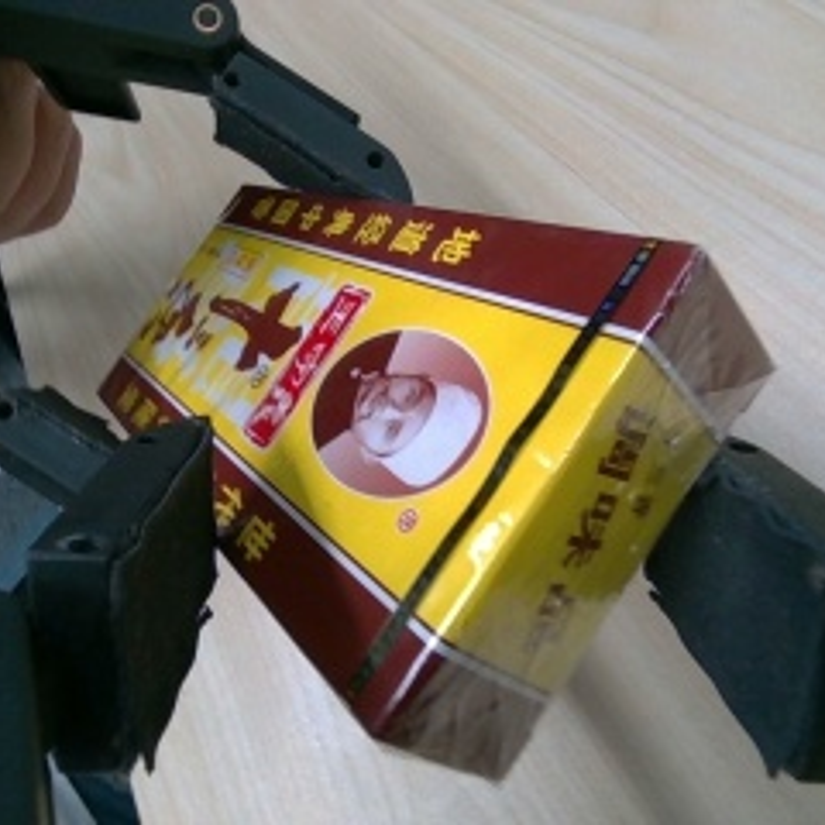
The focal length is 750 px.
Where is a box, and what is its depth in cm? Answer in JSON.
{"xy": [469, 379], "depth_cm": 7.1}
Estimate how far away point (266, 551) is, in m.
0.082
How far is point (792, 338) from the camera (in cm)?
16.7
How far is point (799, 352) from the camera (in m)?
0.165
